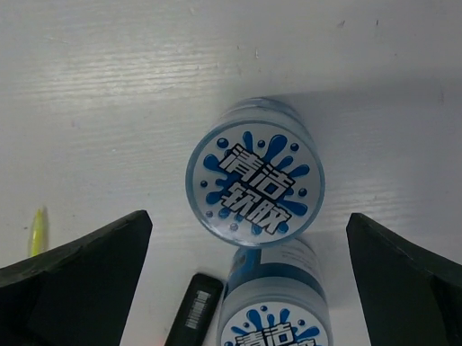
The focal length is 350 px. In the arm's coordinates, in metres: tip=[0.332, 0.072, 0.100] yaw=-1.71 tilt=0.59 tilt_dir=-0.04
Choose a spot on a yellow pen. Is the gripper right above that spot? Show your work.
Yellow pen: at (38, 231)
Going straight down, the gripper lands at: (250, 207)
Error right in the picture ≈ -0.160 m
Error up in the picture ≈ -0.051 m
Picture right, in the arm's axes = (cos(yaw), sin(yaw)) = (cos(-1.71), sin(-1.71)) = (-0.139, -0.990)
Picture up, in the arm's axes = (-sin(yaw), cos(yaw)) = (0.990, -0.139)
Move = error right × picture right + error up × picture up = -0.160 × (-0.139, -0.990) + (-0.051) × (0.990, -0.139) = (-0.028, 0.165) m
New position = tip + move = (0.332, 0.072) + (-0.028, 0.165) = (0.304, 0.237) m
Length of the move = √((-0.028)² + 0.165²) = 0.167 m
Lined up (within 0.02 m)? 0.167 ≥ 0.02, so no
